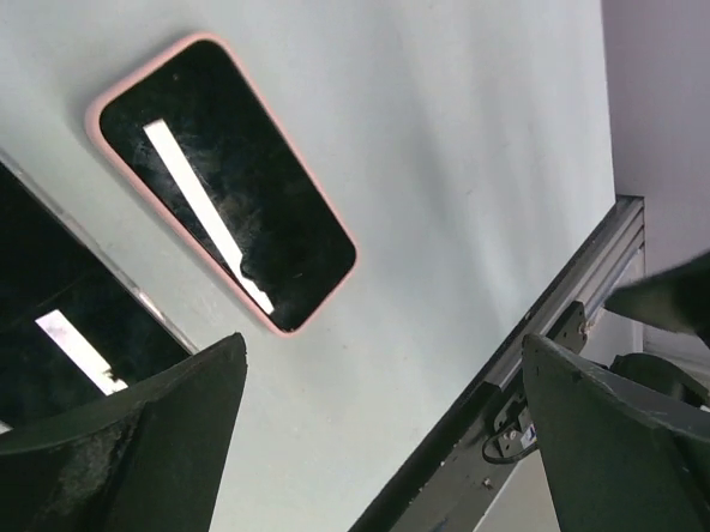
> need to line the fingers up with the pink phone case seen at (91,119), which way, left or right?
Left
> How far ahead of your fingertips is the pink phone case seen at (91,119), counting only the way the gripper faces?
94mm
